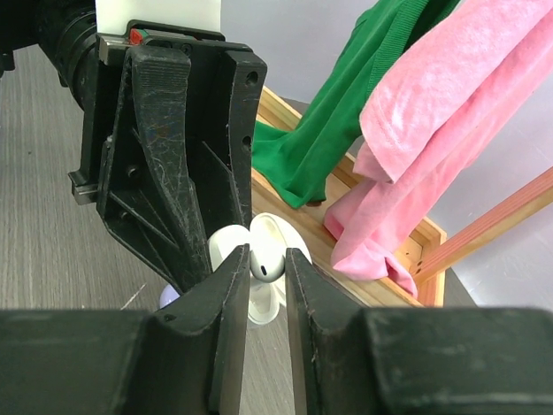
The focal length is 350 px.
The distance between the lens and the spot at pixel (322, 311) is 0.078 m.
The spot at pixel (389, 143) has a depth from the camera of 0.255 m.
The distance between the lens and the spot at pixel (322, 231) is 0.461 m.
